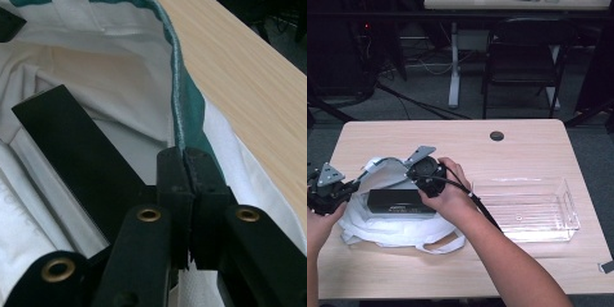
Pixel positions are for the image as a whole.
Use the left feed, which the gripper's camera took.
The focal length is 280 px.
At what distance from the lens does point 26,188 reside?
235 millimetres

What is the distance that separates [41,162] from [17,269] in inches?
3.84

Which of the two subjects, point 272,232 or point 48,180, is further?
point 48,180

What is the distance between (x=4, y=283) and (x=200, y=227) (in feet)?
0.588

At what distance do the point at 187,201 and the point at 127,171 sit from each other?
14.3 centimetres

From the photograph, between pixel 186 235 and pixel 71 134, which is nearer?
pixel 186 235

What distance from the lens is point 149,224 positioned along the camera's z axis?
67mm

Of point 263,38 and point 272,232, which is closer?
point 272,232

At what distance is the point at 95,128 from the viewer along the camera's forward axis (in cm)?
23.1

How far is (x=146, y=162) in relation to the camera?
289 mm

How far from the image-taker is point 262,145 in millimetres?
334

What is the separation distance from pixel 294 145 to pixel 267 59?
0.153m

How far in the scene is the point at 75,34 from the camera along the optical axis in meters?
0.203

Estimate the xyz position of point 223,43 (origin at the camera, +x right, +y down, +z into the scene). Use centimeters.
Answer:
(10.5, -16.5, 41.7)

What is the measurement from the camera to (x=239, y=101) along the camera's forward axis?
0.363 m

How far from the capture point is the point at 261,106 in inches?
14.45

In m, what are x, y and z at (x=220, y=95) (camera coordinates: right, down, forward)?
(0.087, -0.075, 0.363)
